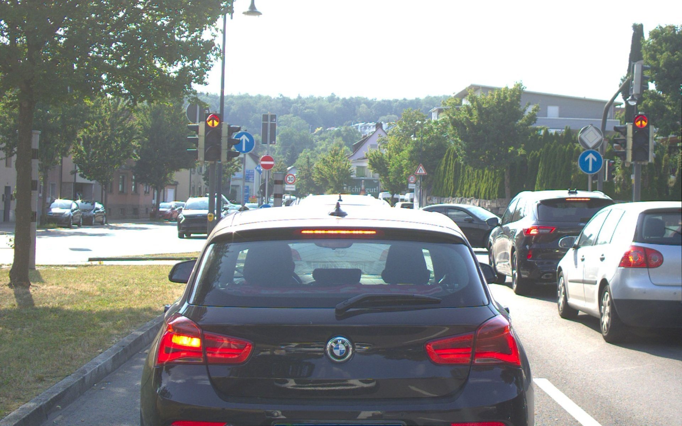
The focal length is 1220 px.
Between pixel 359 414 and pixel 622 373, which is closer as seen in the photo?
pixel 359 414

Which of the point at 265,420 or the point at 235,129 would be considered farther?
the point at 235,129

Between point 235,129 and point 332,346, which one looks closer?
point 332,346

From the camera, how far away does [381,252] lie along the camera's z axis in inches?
207

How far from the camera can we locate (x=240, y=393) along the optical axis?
16.0 feet

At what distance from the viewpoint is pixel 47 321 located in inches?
526

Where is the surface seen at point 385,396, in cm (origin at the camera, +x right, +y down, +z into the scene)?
(19, 75, 487)

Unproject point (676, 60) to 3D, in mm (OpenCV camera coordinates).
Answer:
(14602, -6382, 52646)

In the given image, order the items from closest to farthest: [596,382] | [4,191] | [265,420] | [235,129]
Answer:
[265,420] → [596,382] → [235,129] → [4,191]

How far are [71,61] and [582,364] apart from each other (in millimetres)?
9020

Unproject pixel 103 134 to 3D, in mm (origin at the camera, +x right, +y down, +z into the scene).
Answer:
(-14696, -4640, 76105)

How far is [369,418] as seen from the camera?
4803 mm

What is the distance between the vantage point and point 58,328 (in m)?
12.5

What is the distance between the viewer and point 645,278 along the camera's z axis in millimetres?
12067

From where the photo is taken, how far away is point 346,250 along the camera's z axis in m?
5.11

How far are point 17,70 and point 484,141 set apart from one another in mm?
46892

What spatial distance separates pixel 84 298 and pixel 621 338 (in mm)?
7521

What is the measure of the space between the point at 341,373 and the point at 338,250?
61cm

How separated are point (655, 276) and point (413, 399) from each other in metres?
7.67

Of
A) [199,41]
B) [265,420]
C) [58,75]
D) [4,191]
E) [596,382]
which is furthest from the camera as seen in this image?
[4,191]

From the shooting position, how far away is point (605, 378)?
1015 centimetres

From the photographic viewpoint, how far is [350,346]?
16.0 ft

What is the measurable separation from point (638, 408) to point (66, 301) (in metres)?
9.04
